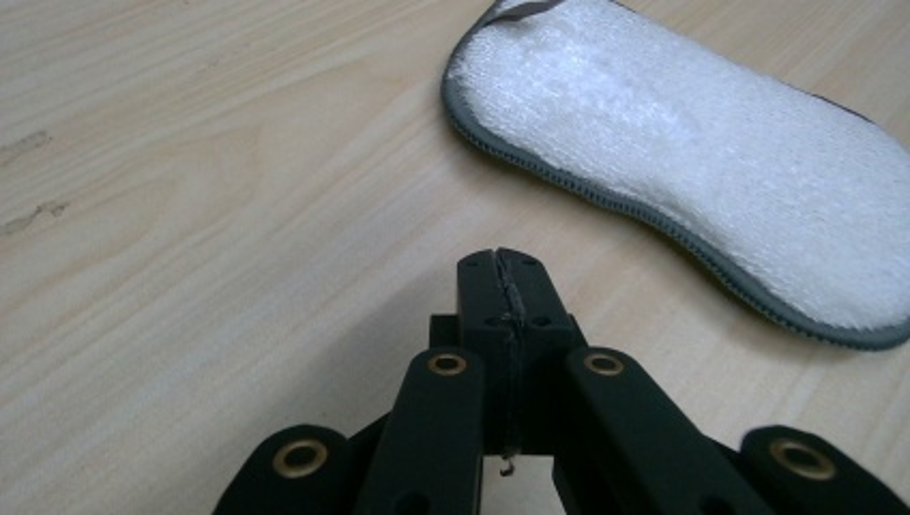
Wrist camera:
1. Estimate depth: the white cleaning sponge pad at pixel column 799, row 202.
Roughly 14.3 centimeters.
